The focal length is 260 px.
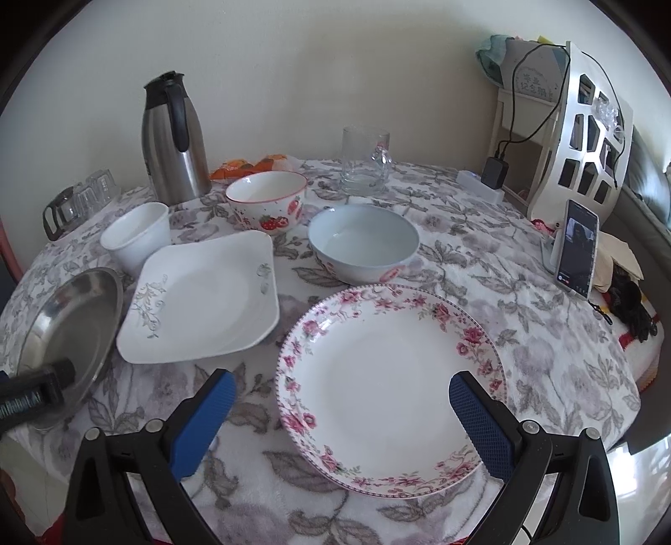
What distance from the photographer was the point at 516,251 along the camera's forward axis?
33.5 cm

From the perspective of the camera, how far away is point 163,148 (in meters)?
0.322

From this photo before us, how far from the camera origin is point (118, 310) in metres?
0.189

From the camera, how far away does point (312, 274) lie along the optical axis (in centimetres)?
28.0

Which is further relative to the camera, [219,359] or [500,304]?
[500,304]

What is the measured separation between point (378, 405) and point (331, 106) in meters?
0.629

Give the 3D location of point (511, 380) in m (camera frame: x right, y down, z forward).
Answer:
(0.161, 0.079, 0.194)

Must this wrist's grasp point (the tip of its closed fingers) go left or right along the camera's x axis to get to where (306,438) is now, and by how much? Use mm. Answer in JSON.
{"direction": "left", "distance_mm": 23}

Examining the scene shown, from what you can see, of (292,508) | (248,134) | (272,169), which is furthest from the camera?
(248,134)

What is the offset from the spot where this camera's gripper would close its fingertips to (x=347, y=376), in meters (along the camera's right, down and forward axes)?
(0.004, 0.028, 0.071)

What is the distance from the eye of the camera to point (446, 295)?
26.5 centimetres

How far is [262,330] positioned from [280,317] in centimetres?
4.4

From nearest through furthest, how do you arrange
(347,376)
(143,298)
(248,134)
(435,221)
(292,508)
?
(292,508), (347,376), (143,298), (435,221), (248,134)

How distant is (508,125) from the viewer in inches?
18.17

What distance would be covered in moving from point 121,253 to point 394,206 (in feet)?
1.302

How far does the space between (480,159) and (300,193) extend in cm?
62.5

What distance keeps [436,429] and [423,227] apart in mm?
279

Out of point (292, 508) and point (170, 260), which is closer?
point (292, 508)

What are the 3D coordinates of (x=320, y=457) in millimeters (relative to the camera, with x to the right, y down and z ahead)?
(-12, 101, 139)

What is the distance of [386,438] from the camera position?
0.165m

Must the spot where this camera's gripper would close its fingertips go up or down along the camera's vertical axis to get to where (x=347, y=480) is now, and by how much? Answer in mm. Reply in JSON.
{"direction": "down", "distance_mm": 74}

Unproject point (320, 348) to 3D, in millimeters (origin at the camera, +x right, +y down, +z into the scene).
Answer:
(-17, 44, 209)

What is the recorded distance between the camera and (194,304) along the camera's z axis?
24.0cm

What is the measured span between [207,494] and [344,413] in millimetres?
124

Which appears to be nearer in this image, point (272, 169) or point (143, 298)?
point (143, 298)

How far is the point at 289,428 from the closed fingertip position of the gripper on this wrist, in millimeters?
58

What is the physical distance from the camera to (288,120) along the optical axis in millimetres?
514
